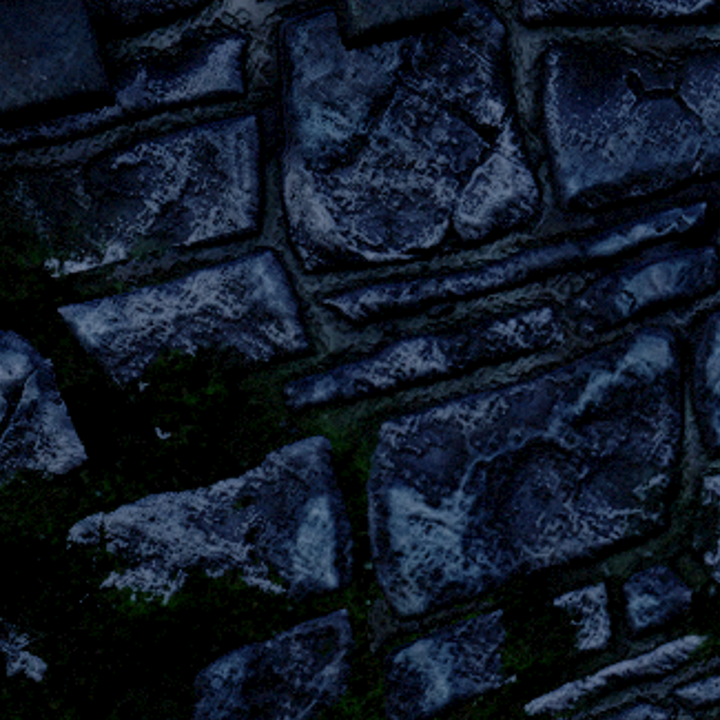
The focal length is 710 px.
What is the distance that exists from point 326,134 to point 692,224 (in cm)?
132

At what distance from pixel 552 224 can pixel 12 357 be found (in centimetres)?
174

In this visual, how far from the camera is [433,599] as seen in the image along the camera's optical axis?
2.61 m

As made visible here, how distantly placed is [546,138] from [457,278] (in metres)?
0.53

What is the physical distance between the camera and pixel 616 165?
7.68 feet

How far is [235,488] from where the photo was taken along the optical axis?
2.33 meters

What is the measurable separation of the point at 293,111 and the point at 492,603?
1855 mm

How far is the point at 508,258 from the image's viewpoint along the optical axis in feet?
7.67

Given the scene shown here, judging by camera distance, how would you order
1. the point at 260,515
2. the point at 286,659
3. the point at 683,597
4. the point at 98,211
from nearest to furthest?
the point at 98,211, the point at 260,515, the point at 286,659, the point at 683,597

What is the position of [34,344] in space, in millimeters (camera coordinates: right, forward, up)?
(-963, 2061, 54)

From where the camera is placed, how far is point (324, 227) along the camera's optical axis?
2167mm

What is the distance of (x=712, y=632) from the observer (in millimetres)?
2952

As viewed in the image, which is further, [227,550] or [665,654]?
[665,654]

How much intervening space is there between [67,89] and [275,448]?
1233 millimetres

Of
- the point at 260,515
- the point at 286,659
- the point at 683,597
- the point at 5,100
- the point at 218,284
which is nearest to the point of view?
the point at 5,100

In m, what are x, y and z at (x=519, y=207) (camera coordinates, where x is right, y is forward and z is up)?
(0.52, 2.30, 0.51)

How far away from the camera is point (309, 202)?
7.00 ft

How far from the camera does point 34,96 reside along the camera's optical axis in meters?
1.71

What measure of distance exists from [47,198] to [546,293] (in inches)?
62.9

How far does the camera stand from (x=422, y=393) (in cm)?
239

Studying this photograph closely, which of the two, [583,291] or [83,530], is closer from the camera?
[83,530]

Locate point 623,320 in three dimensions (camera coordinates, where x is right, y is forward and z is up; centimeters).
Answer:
(91, 250, 15)
